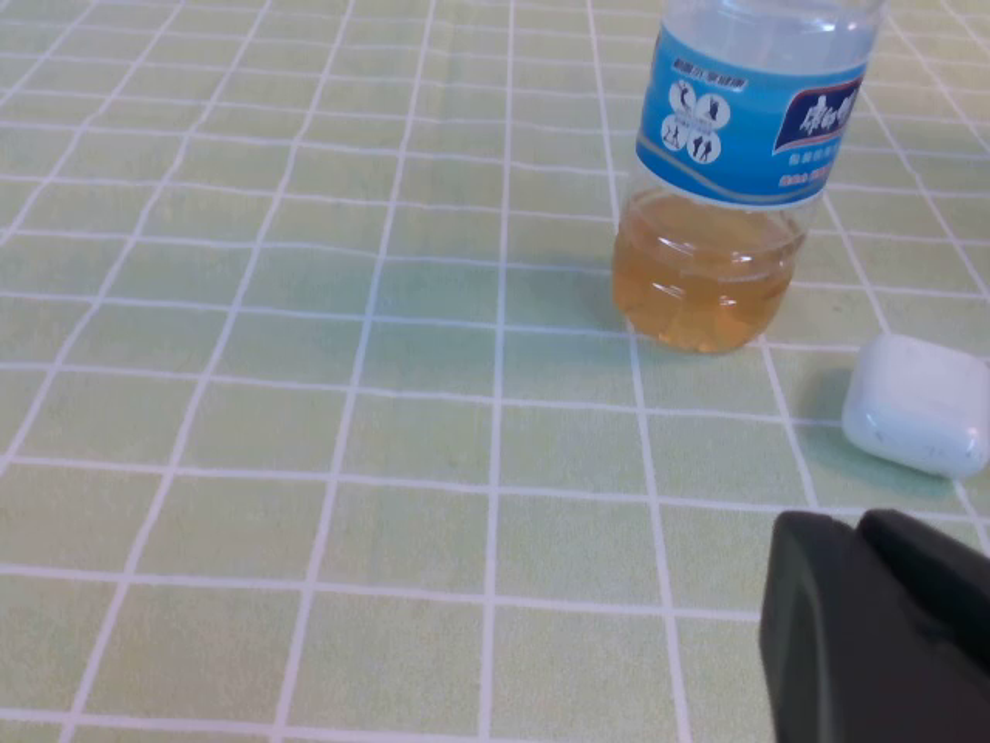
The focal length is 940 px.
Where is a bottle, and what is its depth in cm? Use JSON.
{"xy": [754, 78], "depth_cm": 30.7}
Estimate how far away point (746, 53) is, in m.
0.30
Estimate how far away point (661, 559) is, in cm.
31.0
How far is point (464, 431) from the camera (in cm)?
34.7
